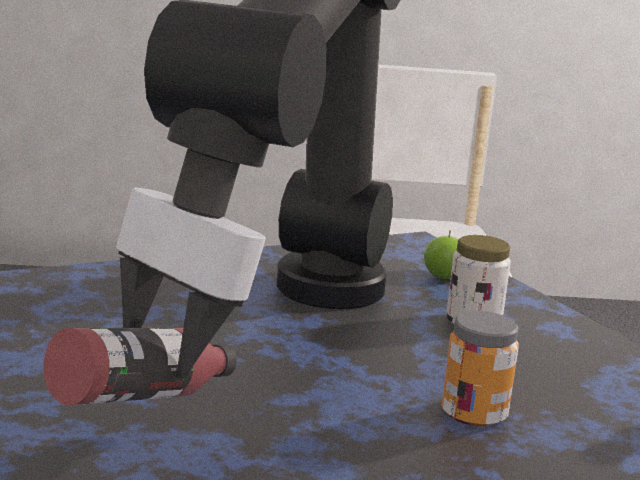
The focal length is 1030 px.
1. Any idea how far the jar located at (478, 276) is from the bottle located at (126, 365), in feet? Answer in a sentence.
The direct distance between the jar located at (478, 276) and the bottle located at (126, 365) works out to 1.7ft.
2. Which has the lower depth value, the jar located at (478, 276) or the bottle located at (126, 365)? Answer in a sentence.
Looking at the jar located at (478, 276) and the bottle located at (126, 365), what sits nearer the lens is the bottle.
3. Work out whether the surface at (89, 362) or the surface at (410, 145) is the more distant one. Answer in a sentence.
Measured from the camera, the farther of the surface at (89, 362) and the surface at (410, 145) is the surface at (410, 145).
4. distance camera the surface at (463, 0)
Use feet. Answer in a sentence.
The surface at (463, 0) is at a depth of 10.6ft.
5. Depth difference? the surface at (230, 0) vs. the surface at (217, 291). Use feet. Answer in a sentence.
The front-to-back separation from the surface at (217, 291) back to the surface at (230, 0) is 7.7ft.
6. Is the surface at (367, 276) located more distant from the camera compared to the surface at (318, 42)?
Yes.
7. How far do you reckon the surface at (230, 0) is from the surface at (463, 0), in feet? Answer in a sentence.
The distance of the surface at (230, 0) from the surface at (463, 0) is about 2.4ft.
